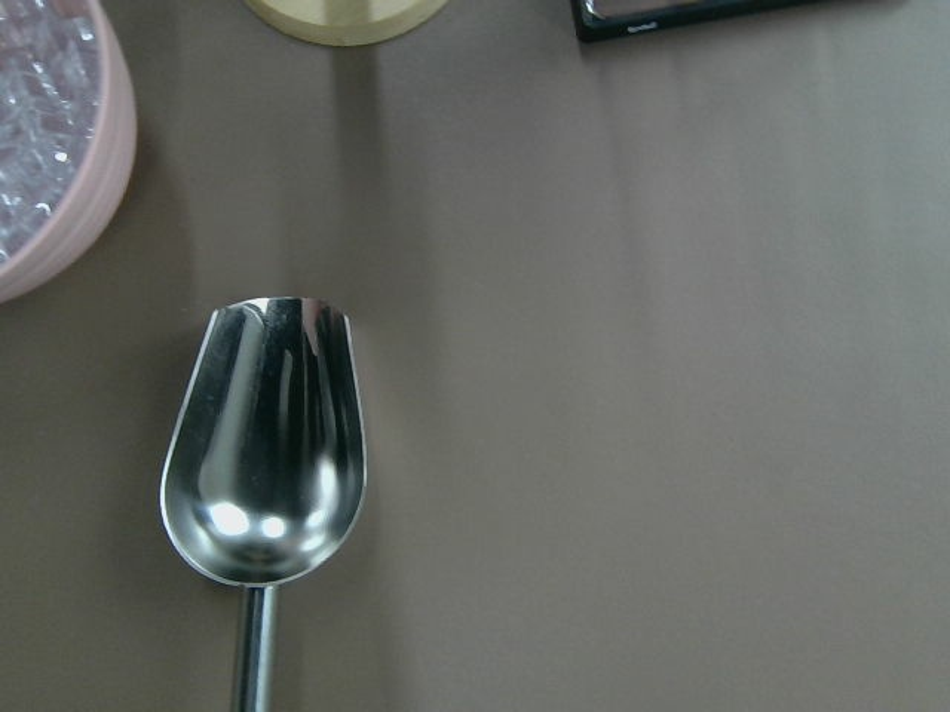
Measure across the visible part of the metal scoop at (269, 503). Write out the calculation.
Real size: about 9.5 cm
Edge pixels: (163, 473), (350, 527)
Apparent size = sqrt((350 - 163)^2 + (527 - 473)^2) = 195 px
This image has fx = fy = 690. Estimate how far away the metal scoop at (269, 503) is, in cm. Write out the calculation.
Depth = focal length * real size / apparent size = 690 * 9.5 / 195 = 33.6 cm
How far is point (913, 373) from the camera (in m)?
0.383
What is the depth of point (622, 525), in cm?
37.4
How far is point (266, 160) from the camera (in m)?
0.384
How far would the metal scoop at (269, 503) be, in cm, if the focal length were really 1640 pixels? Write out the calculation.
Depth = focal length * real size / apparent size = 1640 * 9.5 / 195 = 79.9 cm
